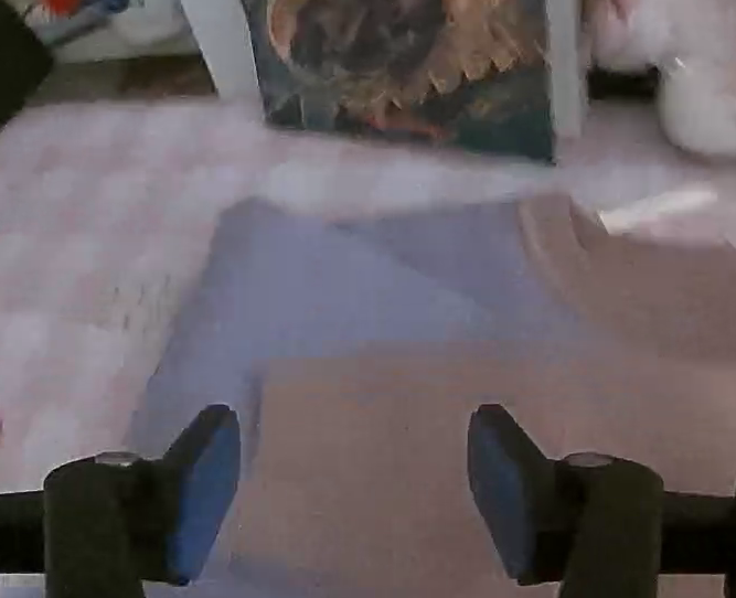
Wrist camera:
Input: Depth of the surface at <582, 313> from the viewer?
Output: Close to 11.2 in.
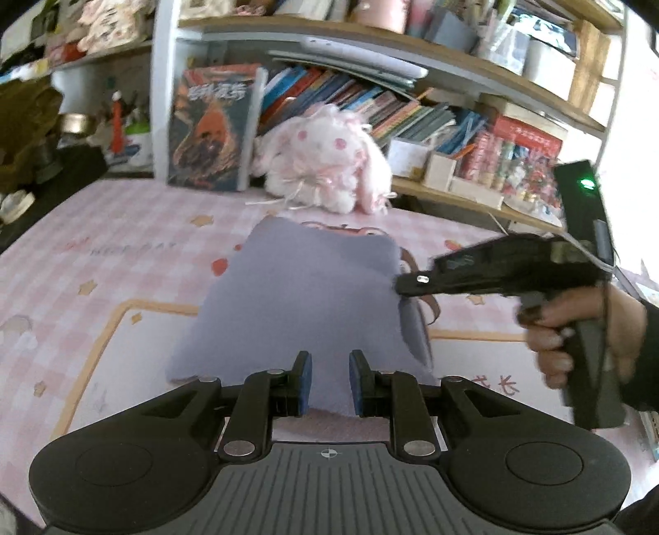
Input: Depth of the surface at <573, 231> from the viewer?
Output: Close to 5.9 in.
